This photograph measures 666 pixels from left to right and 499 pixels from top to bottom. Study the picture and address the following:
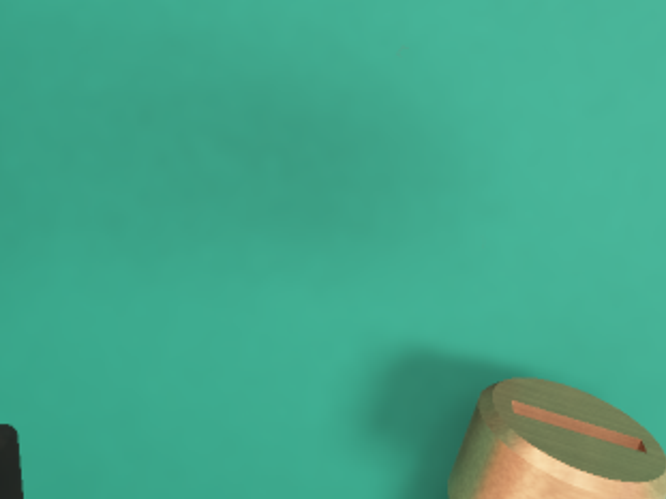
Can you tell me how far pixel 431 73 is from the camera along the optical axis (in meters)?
0.202

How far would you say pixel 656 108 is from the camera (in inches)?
7.94

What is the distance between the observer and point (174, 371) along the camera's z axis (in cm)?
22.5

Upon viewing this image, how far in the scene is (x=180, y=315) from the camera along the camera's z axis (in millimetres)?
221

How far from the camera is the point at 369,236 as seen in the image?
8.40 inches

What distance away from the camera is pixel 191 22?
0.660 feet

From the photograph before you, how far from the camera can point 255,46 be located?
0.663 ft

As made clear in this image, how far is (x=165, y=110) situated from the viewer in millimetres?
207

